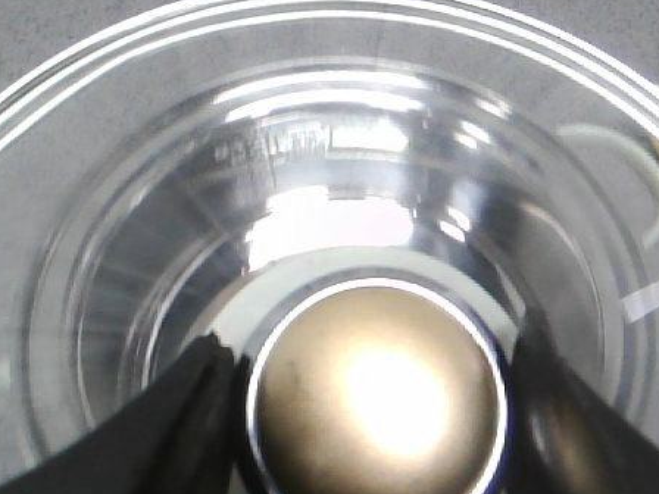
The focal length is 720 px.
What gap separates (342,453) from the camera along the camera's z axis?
4.19 inches

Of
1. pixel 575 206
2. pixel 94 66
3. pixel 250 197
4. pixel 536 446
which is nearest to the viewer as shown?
pixel 536 446

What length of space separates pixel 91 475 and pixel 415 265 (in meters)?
0.07

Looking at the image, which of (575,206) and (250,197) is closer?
(250,197)

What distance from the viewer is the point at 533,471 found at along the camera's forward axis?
0.10 metres

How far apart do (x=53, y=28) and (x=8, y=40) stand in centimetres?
3.2

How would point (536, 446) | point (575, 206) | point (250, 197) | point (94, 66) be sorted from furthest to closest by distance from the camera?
1. point (575, 206)
2. point (250, 197)
3. point (94, 66)
4. point (536, 446)

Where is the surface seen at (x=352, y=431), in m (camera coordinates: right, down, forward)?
(0.003, 0.027, 0.108)

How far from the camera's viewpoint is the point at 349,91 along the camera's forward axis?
0.23 m

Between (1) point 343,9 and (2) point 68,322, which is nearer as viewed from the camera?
(1) point 343,9

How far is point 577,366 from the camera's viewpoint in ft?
1.05

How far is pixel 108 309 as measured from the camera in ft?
0.84

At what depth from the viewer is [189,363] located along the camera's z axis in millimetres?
107

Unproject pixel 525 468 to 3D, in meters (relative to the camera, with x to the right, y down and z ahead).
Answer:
(0.029, 0.032, 0.105)

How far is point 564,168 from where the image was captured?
26.0cm

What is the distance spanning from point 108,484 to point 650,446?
2.42 inches

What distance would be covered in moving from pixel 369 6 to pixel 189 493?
0.18 metres

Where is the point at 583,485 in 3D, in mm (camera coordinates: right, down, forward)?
(31, 29, 86)

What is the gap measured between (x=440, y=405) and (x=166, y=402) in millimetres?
40

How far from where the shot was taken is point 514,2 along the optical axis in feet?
1.79

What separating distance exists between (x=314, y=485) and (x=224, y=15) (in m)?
0.17

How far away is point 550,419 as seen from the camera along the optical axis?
9.8 cm
